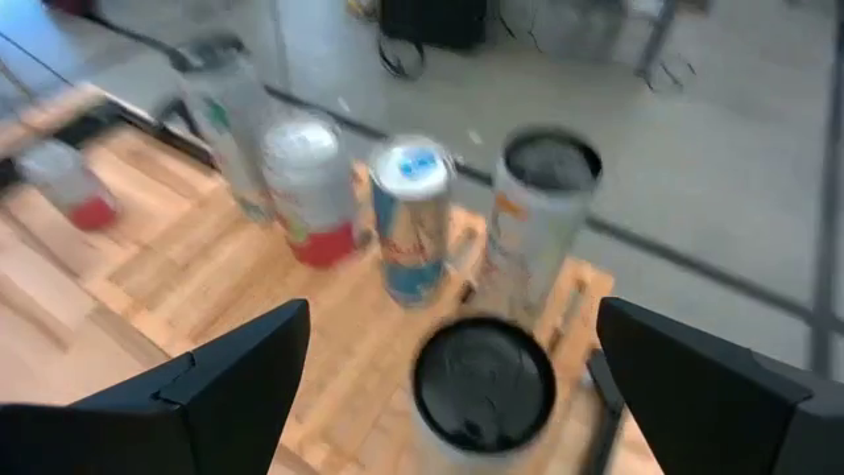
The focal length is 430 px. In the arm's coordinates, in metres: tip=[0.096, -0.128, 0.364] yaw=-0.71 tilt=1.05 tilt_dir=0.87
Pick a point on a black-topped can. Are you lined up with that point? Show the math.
Black-topped can: pixel (484, 383)
Where the gripper would land if lowered straight down: (450, 396)
Error right in the image: about 0.012 m
Error up in the image: about 0.005 m
Image right, in the arm's axes = (cos(yaw), sin(yaw)) = (cos(-0.71), sin(-0.71)) = (0.758, -0.652)
Image up, in the arm's axes = (-sin(yaw), cos(yaw)) = (0.652, 0.758)
Move = error right * image right + error up * image up = 0.012 * (0.758, -0.652) + 0.005 * (0.652, 0.758) = (0.012, -0.004) m
Target = tip + move = (0.096, -0.128) + (0.012, -0.004) = (0.108, -0.132) m
Length of the move = sqrt(0.012^2 + (-0.004)^2) = 0.013 m
Lined up (within 0.02 m)? 0.013 < 0.02, so yes
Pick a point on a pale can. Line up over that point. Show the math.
Pale can: pixel (549, 166)
Where the gripper would land if lowered straight down: (450, 396)
Error right in the image: about 0.060 m
Error up in the image: about 0.125 m
Image right, in the arm's axes = (cos(yaw), sin(yaw)) = (cos(-0.71), sin(-0.71)) = (0.758, -0.652)
Image up, in the arm's axes = (-sin(yaw), cos(yaw)) = (0.652, 0.758)
Move = error right * image right + error up * image up = 0.060 * (0.758, -0.652) + 0.125 * (0.652, 0.758) = (0.127, 0.056) m
Target = tip + move = (0.096, -0.128) + (0.127, 0.056) = (0.223, -0.072) m
Length of the move = sqrt(0.127^2 + 0.056^2) = 0.139 m
Lined up already (within 0.02 m)? 0.139 >= 0.02, so no
